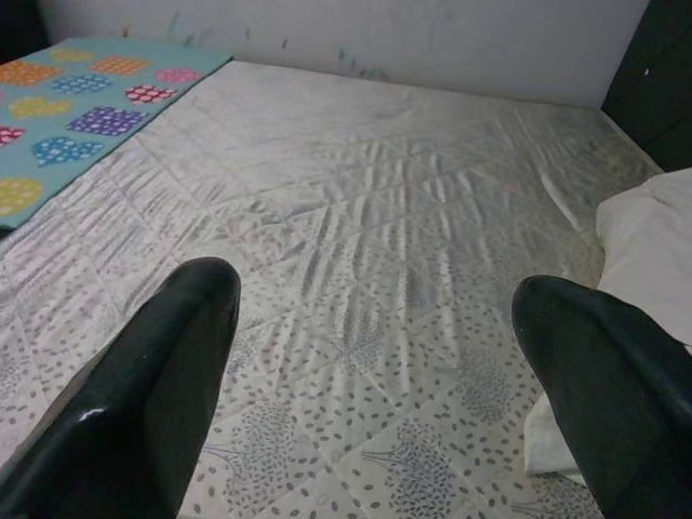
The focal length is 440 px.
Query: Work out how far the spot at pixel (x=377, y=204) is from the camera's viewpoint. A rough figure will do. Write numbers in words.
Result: Eighty-one centimetres
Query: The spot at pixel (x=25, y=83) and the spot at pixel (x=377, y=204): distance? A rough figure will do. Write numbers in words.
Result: Ninety-four centimetres
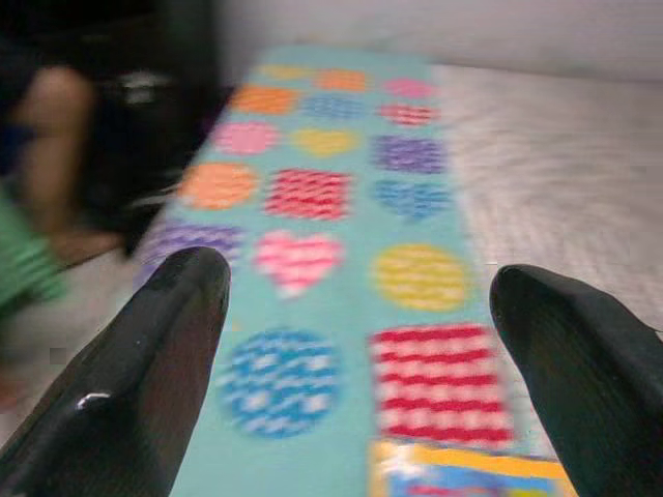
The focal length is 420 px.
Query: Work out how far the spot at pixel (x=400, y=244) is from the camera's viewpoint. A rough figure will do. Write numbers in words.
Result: Sixty-three centimetres
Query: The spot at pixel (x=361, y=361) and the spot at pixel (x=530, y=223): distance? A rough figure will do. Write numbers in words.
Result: Forty centimetres
